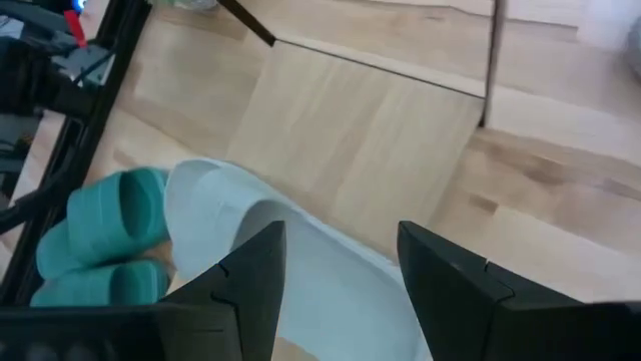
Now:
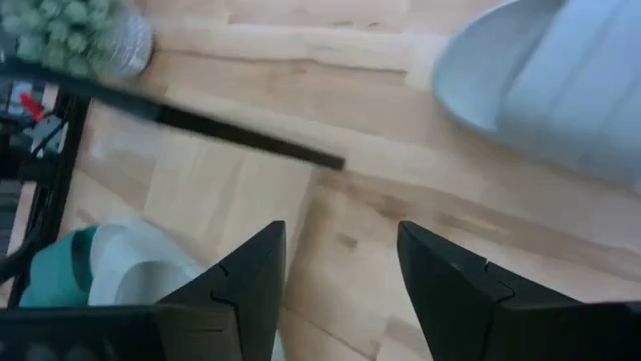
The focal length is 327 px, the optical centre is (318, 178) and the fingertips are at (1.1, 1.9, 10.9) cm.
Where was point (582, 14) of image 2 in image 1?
out of view
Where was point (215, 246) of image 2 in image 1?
[332, 196]
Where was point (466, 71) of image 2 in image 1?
out of view
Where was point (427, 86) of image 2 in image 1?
[610, 44]
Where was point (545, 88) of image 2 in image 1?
out of view
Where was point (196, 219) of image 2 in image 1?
[305, 164]
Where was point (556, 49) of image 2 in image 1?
out of view
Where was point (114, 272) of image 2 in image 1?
[232, 208]
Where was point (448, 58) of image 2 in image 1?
out of view
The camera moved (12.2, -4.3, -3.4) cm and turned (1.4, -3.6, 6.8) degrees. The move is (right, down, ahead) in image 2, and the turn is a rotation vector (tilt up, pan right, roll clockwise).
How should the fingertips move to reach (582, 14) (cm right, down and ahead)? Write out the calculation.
In image 1: out of view, so can't triangulate
Estimated depth ≈ 15.9 cm
Right of the camera ≈ 13.0 cm
Down from the camera ≈ -8.1 cm
From the fingertips = (right, down, depth) - fingertips = (13.0, -8.1, 15.9) - (1.1, 1.9, 10.9) = (11.9, -10.0, 5.0) cm
Between the fingers? no
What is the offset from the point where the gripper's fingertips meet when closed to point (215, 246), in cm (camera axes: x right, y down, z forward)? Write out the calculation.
In image 1: (332, 196)
Lens distortion: small
With the camera's turn undone = (332, 196) rotated by (-1.4, 3.6, -6.8) degrees = (355, 201)
Parallax in x = 355 - 215 = 140 px
Pixels from centre = 355 - 318 = 37 px
Depth = (focal length * move right - pixels from centre * move ahead) / parallax = (327 * 12.2 - 37 * (-3.4)) / 140 = (3989.4 - (-125.8)) / 140 = 4115.2 / 140 = 29.4 cm
Right of the camera = (x - centre x) * depth / focal length = (215 - 318) * 29.4 / 327 = -9.3 cm
Down from the camera = (y - centre y) * depth / focal length = (246 - 178) * 29.4 / 327 = 6.1 cm
From the fingertips = (right, down, depth) - fingertips = (-9.3, 6.1, 29.4) - (1.1, 1.9, 10.9) = (-10.4, 4.2, 18.5) cm
Between the fingers? no
